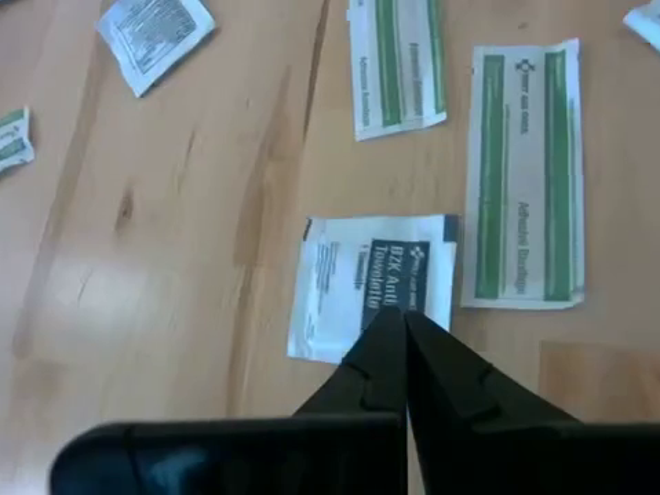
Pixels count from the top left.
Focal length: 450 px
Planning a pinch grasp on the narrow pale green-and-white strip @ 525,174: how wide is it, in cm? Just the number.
3.5
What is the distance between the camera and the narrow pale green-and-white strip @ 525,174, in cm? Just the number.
14.1
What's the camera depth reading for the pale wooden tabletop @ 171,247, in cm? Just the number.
18.0
